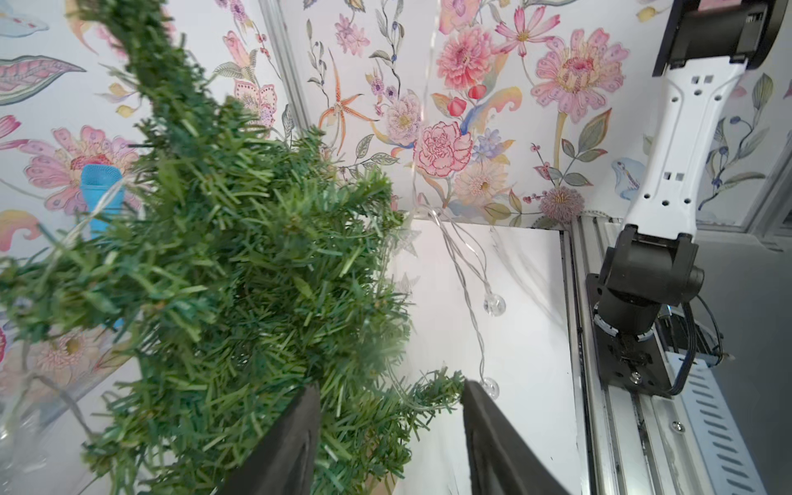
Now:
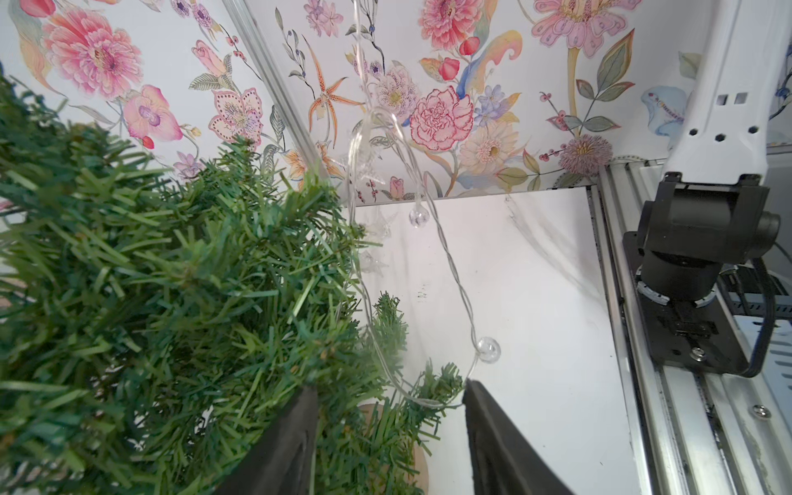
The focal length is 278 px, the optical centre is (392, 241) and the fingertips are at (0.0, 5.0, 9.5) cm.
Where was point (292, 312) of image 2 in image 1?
[340, 270]
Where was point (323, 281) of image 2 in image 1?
[366, 252]
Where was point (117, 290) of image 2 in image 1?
[221, 224]
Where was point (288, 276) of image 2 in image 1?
[340, 243]
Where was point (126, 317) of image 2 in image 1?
[219, 247]
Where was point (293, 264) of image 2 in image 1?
[341, 237]
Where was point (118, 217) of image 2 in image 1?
[239, 169]
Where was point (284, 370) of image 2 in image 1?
[327, 318]
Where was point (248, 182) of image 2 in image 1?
[316, 165]
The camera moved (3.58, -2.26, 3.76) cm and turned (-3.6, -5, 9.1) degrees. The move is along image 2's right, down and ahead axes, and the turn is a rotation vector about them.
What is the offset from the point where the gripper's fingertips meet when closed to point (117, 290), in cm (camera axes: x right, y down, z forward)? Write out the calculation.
Match in image 1: (221, 224)
Lens distortion: small
Without the rotation = (221, 224) rotated by (3.6, 5, -9.1) degrees = (250, 232)
Shift in x = 250 − 117 = 133 px
Pixels from centre = 250 − 392 = -142 px
Depth = (focal length × move right − pixels from centre × move ahead) ÷ shift = (278 × 3.58 − (-142) × 3.76) ÷ 133 = (995.24 − (-533.92)) ÷ 133 = 1529.16 ÷ 133 = 11.5 cm
Right of the camera = (x − centre x) × depth ÷ focal length = (117 − 392) × 11.5 ÷ 278 = -11.4 cm
Down from the camera = (y − centre y) × depth ÷ focal length = (290 − 241) × 11.5 ÷ 278 = 2.0 cm
From the fingertips = (right, down, depth) − fingertips = (-11.4, 2.0, 11.5) − (0.0, 5.0, 9.5) = (-11.4, -3.0, 2.0) cm
If I closed now, would that point be between the fingertips? no
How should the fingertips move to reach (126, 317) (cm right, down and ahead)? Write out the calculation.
Match in image 1: (219, 247)
Lens distortion: small
Without the rotation = (219, 247) rotated by (3.6, 5, -9.1) degrees = (253, 254)
Shift in x = 253 − 126 = 127 px
Pixels from centre = 253 − 392 = -139 px
Depth = (focal length × move right − pixels from centre × move ahead) ÷ shift = (278 × 3.58 − (-139) × 3.76) ÷ 127 = (995.24 − (-522.64)) ÷ 127 = 1517.88 ÷ 127 = 12.0 cm
Right of the camera ≈ -11.5 cm
Down from the camera ≈ 3.1 cm
From the fingertips = (right, down, depth) − fingertips = (-11.5, 3.1, 12.0) − (0.0, 5.0, 9.5) = (-11.5, -1.9, 2.5) cm
If I closed now, would that point be between the fingertips? no
